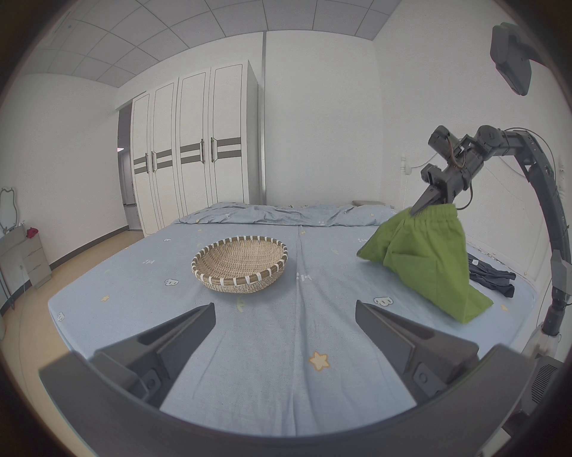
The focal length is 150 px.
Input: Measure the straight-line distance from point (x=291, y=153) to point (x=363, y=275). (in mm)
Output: about 1712 millimetres
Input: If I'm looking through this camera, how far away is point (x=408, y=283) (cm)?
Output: about 33.7 centimetres
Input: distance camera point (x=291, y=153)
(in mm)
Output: about 1770 millimetres
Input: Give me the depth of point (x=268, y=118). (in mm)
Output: about 1631 millimetres
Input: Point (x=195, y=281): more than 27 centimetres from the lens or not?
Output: yes
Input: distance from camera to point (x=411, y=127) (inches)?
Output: about 40.7 inches
